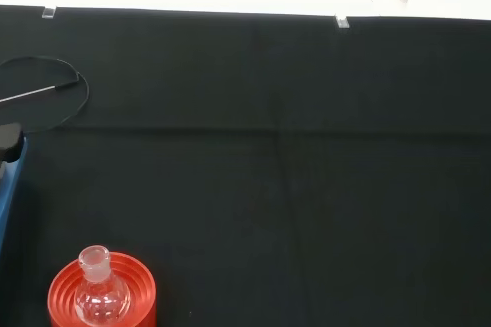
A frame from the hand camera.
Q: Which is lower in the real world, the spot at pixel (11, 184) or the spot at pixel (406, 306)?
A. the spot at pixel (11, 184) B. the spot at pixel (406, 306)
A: B
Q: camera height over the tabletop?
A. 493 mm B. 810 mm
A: A
